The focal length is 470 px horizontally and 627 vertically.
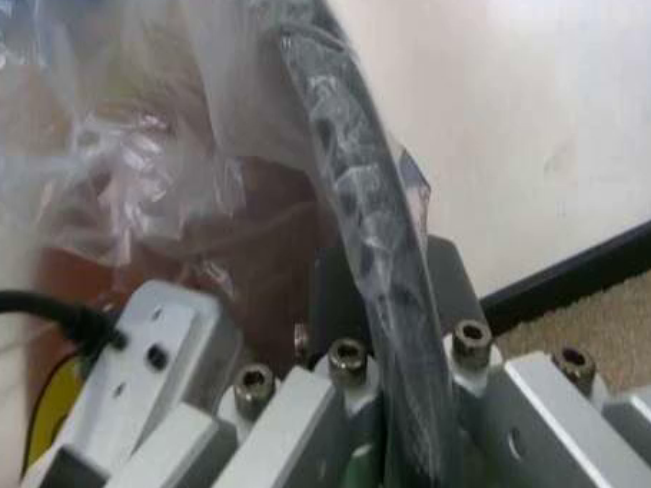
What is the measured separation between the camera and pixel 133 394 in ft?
0.46

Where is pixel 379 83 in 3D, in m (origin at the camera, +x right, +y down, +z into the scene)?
(0.046, -0.102, 0.393)

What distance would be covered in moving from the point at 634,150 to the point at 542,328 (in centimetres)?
16.9

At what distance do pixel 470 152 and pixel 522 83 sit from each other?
64 millimetres

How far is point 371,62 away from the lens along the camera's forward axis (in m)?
0.38

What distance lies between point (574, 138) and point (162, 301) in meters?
0.42

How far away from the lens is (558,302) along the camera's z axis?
0.53 m

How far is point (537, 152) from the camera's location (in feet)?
1.47

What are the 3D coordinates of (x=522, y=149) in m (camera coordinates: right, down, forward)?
(0.189, -0.068, 0.443)

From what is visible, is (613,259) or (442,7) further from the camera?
(613,259)

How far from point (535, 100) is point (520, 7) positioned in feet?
0.23

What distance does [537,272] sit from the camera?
517 millimetres

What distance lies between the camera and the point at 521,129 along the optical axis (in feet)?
1.42

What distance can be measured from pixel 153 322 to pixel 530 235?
435 millimetres

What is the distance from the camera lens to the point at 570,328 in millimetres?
520

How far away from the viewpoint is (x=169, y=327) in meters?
0.15

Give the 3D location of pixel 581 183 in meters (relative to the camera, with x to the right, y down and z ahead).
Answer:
(0.260, -0.046, 0.470)

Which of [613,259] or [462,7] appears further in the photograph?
[613,259]

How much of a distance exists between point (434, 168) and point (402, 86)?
7.3 cm

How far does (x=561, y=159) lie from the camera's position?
1.488 ft
